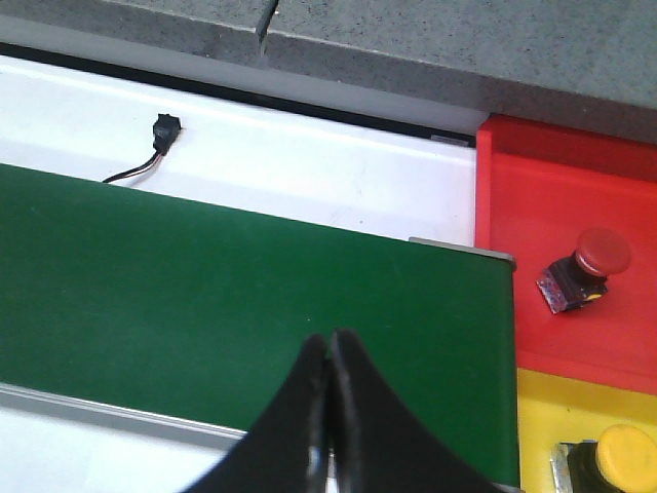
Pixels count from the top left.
Suppose a hand presses on the camera-view right side of the yellow button @ (626, 456) and shoves it sideways; will the yellow button @ (626, 456) go toward the gripper or away from the gripper?
Toward the gripper.
Suppose a robot drags the red tray @ (550, 182) a little to the right. Relative to the image, is that toward the centre or away from the centre?
Away from the centre.
